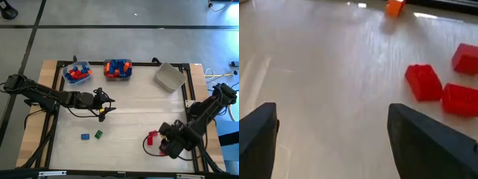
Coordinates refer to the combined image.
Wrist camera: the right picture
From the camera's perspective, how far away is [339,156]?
12.52 inches

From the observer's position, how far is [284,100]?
0.352 meters

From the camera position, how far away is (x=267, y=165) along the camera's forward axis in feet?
0.295

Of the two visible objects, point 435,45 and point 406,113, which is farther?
point 435,45

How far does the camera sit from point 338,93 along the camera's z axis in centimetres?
38.1

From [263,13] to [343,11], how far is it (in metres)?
0.140

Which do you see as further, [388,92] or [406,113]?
[388,92]

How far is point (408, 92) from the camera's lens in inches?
16.16

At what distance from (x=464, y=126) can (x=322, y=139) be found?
0.173 meters

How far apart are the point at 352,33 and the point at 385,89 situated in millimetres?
125

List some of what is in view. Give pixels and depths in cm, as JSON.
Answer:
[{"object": "small orange block", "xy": [396, 6], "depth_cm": 52.9}]

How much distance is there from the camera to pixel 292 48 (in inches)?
16.67

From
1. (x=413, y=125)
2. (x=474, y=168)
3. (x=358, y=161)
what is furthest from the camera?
(x=358, y=161)

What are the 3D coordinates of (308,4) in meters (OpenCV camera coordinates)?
(-0.088, -0.151, 0.516)

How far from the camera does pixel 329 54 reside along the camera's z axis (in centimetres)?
43.0

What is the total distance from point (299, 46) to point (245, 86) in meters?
0.110

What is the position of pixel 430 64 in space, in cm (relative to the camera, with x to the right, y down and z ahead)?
(10.1, -3.8, 46.3)

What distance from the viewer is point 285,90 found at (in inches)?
14.30
